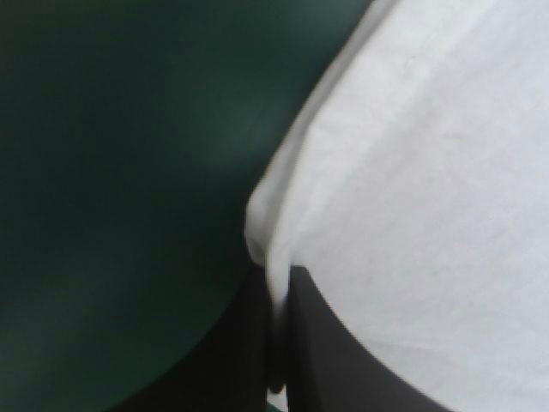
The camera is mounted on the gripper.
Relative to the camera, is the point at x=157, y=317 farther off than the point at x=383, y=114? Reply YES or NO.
YES.

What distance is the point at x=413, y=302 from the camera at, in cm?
12.6 centimeters.

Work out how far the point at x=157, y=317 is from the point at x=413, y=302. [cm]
7.9 centimeters.

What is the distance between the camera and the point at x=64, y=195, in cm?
12.3 centimeters.

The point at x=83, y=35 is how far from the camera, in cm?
11.0 centimeters.

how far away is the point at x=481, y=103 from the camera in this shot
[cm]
11.0 centimeters.

